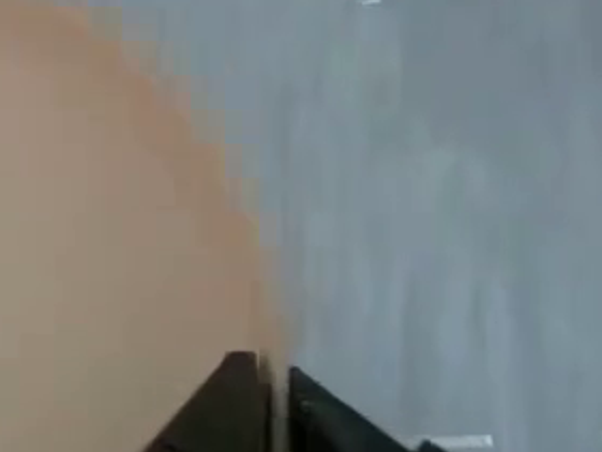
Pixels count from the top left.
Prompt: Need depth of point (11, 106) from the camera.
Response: 0.146 meters.

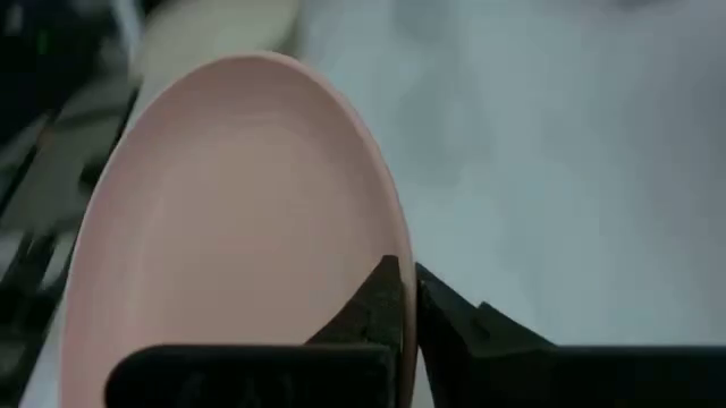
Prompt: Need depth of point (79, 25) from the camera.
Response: 0.537 meters.

